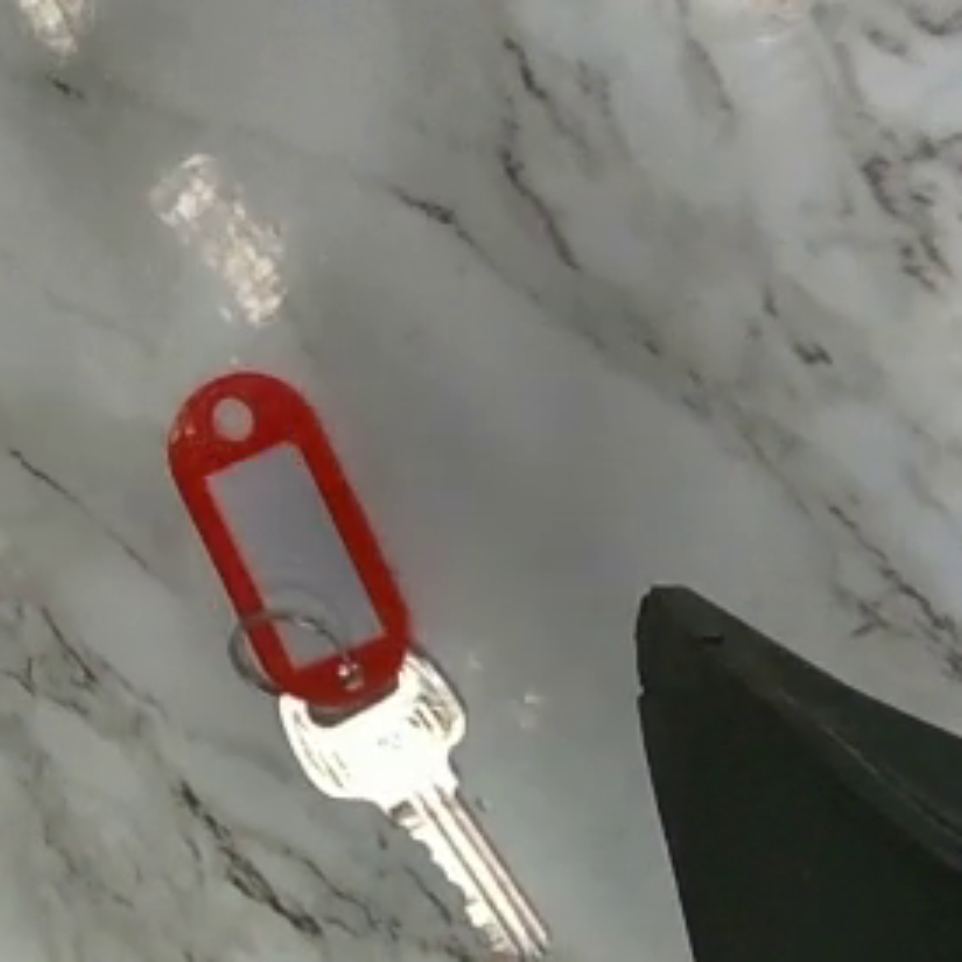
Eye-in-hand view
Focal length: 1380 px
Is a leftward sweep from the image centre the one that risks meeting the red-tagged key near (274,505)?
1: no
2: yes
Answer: 2
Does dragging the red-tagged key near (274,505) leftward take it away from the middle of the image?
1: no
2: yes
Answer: 2
